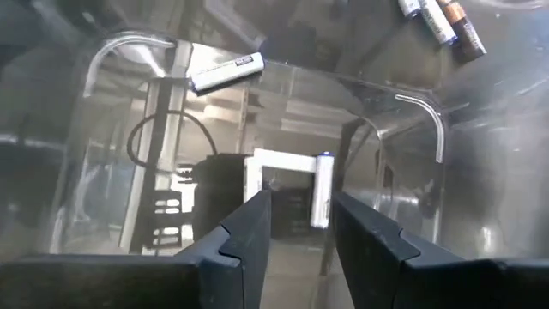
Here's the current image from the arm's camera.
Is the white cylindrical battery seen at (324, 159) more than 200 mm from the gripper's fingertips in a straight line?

Nope

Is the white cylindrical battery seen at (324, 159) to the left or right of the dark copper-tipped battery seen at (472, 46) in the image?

Left

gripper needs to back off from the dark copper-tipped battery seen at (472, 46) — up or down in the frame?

Down

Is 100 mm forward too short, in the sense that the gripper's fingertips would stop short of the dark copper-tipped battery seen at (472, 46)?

Yep

